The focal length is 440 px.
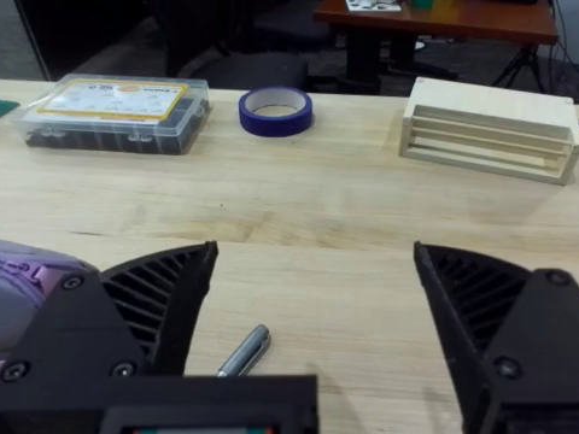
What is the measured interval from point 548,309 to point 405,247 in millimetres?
280

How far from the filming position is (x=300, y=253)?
0.40 meters

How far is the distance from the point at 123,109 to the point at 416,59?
8.394ft

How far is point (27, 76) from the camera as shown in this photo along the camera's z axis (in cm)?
268.6

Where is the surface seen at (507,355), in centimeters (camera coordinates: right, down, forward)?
(5.4, 3.4, 10.8)

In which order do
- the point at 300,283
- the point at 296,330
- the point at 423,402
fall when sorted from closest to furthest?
1. the point at 423,402
2. the point at 296,330
3. the point at 300,283

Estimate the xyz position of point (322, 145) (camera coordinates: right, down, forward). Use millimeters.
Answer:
(41, -87, 532)

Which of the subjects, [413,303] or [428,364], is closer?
[428,364]

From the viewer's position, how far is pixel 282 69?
173.9 centimetres

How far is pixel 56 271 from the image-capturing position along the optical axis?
0.925ft

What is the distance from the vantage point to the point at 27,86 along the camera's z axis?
0.67 metres

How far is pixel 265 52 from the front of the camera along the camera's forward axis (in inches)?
80.43

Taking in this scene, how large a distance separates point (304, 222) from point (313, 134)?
0.543 feet

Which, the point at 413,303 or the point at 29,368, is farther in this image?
the point at 413,303

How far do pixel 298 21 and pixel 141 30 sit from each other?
5.836 feet

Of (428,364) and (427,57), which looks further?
(427,57)

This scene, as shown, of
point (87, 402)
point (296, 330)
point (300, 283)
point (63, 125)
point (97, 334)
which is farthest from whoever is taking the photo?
point (63, 125)

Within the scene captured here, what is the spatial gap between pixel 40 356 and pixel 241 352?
207 millimetres

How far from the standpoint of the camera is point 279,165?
19.72 inches

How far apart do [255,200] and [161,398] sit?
14.20 inches

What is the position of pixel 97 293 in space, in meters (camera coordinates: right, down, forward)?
(-0.058, 0.023, 0.138)

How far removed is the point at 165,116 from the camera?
520 mm

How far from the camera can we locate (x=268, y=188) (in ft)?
1.54
